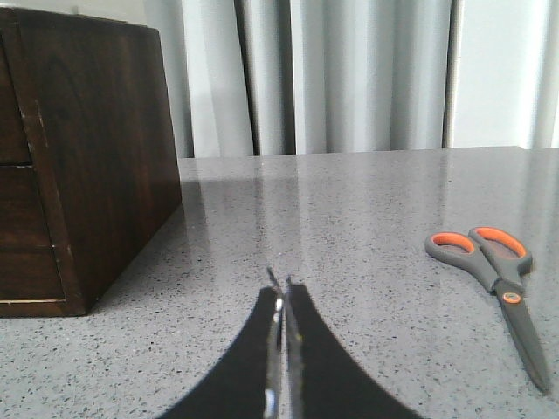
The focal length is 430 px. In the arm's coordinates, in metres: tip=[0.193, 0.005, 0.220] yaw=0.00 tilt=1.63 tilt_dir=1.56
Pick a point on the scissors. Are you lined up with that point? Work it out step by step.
Scissors: pixel (493, 279)
Going straight down, the gripper lands: below the image
Offset right in the image ≈ 0.147 m
Offset up in the image ≈ 0.177 m
Image right, in the arm's axes = (cos(yaw), sin(yaw)) = (cos(0.00), sin(0.00)) = (1.000, 0.000)
Image up, in the arm's axes = (-sin(yaw), cos(yaw)) = (0.000, 1.000)
Move = offset right × image right + offset up × image up = 0.147 × (1.000, 0.000) + 0.177 × (0.000, 1.000) = (0.147, 0.177) m
Target = tip + move = (0.193, 0.005) + (0.147, 0.177) = (0.340, 0.182) m
Distance to move = √(0.147² + 0.177²) = 0.230 m
Lined up (within 0.02 m)? 0.230 ≥ 0.02, so no
